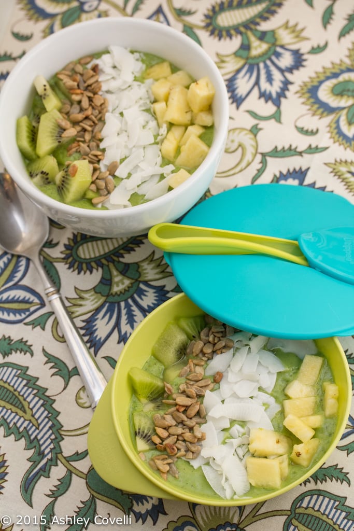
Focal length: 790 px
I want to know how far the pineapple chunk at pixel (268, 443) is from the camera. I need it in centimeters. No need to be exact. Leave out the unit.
42

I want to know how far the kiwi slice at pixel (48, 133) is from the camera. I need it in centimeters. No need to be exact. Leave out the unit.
47

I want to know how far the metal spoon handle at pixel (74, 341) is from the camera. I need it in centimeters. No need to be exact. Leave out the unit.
47

